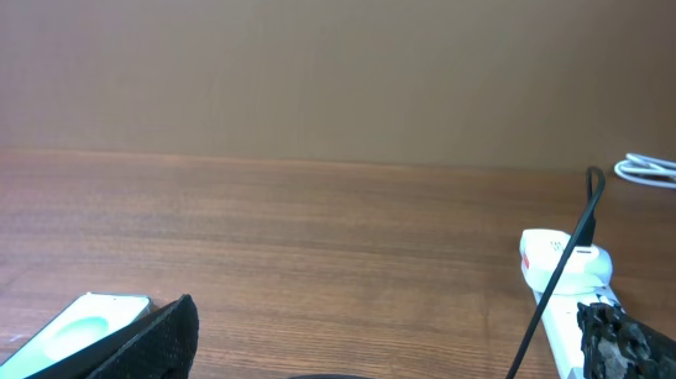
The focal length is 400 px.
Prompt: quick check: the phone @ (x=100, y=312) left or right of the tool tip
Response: left

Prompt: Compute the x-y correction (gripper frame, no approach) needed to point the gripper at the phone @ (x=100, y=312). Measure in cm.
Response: 24.7 cm to the left; 17.5 cm down

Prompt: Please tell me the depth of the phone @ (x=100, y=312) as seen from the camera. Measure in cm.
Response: 33.6 cm

